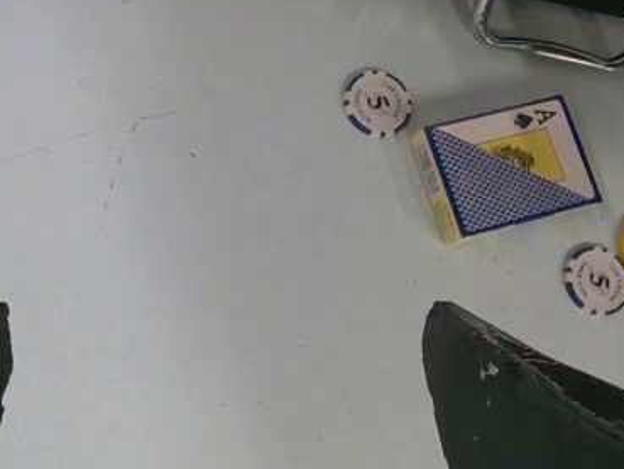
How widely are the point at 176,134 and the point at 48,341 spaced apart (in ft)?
0.417

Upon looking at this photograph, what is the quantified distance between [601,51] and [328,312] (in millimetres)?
246

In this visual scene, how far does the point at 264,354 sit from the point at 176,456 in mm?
67

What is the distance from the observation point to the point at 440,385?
14.1 centimetres

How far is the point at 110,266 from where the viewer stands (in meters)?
0.362

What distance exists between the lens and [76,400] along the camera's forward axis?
344 mm

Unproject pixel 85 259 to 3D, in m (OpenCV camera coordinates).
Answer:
(-0.116, 0.013, 0.359)

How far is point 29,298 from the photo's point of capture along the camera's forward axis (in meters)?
0.347

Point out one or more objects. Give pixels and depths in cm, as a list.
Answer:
- deck [511,171]: 41.4 cm

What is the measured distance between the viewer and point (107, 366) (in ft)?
1.153

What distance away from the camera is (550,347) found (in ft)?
1.384

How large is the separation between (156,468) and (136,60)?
0.214 metres

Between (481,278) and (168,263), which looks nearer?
(168,263)

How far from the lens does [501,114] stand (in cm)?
42.1

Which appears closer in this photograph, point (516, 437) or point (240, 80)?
point (516, 437)

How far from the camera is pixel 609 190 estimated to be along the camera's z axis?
0.454m

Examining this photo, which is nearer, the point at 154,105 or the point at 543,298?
the point at 154,105

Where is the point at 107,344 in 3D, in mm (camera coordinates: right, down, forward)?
(-103, 55, 353)
